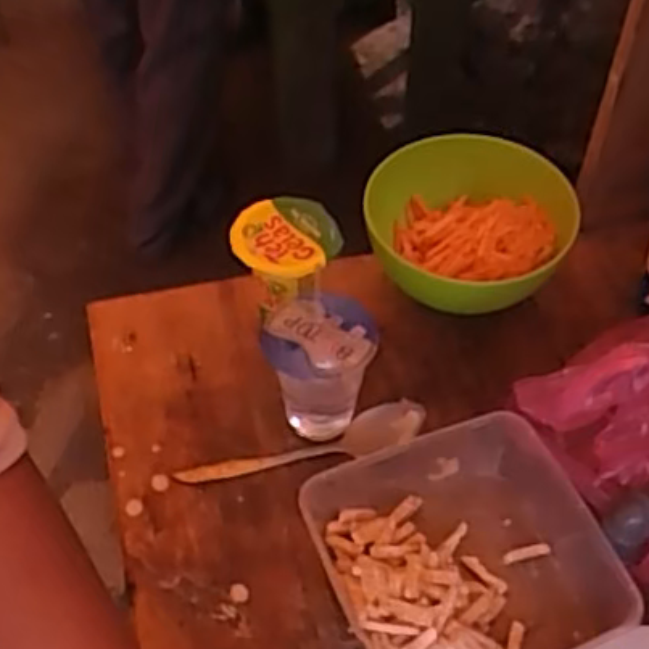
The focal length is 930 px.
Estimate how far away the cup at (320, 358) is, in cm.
61.9
